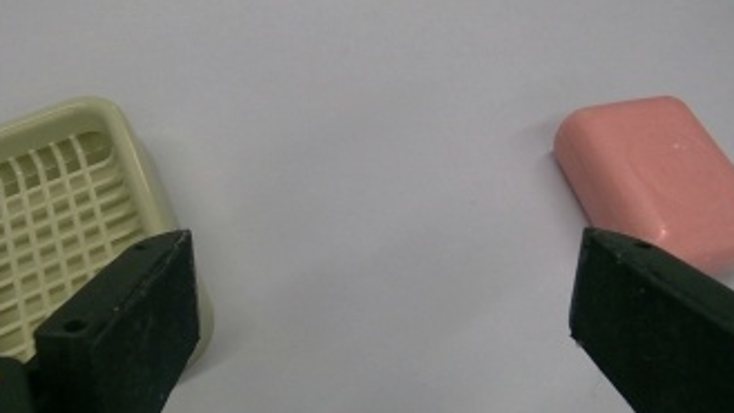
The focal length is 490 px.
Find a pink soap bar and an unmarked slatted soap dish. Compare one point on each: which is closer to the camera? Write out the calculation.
Pink soap bar: pixel (661, 188), depth ≈ 18.2 cm
Unmarked slatted soap dish: pixel (36, 197), depth ≈ 20.4 cm
Compare the depths: 18.2 < 20.4
Closer to the camera: pink soap bar
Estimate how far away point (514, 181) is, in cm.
21.8
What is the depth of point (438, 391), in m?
0.17
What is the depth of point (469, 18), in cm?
27.4
